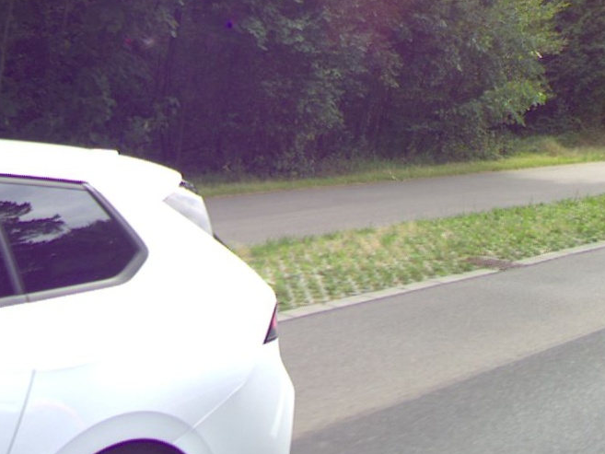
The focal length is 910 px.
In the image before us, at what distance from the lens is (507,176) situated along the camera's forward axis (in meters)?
17.9

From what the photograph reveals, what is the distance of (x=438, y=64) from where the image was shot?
19980 mm

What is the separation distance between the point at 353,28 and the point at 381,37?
8.66ft

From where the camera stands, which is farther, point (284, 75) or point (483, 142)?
point (483, 142)

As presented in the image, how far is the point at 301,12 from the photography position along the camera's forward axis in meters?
15.9

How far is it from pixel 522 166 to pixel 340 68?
586 cm

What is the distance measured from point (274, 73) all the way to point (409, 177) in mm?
3217

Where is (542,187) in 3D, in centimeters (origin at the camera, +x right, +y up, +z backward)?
(391, 68, -1613)

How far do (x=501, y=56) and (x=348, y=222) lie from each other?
12.0 m

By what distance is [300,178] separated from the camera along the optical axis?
15786 mm

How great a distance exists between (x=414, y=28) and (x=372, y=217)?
6.86 m

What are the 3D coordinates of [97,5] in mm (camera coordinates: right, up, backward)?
(-2807, 2898, -12107)

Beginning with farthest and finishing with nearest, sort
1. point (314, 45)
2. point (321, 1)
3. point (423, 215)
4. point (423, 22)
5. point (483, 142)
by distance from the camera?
1. point (483, 142)
2. point (423, 22)
3. point (321, 1)
4. point (314, 45)
5. point (423, 215)

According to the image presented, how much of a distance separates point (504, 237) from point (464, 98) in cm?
1175

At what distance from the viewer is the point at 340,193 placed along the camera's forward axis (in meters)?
14.1

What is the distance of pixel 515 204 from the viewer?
42.9 feet

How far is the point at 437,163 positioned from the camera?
65.3 feet

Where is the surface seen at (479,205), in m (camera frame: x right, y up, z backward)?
(2.37, 0.32, -13.19)

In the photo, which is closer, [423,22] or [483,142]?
[423,22]

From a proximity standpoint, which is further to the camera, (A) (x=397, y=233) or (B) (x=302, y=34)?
(B) (x=302, y=34)

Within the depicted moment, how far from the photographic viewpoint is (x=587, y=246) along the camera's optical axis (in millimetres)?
10536

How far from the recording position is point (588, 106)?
29908 millimetres

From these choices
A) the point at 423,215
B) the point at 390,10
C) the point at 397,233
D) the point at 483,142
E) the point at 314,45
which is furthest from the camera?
the point at 483,142
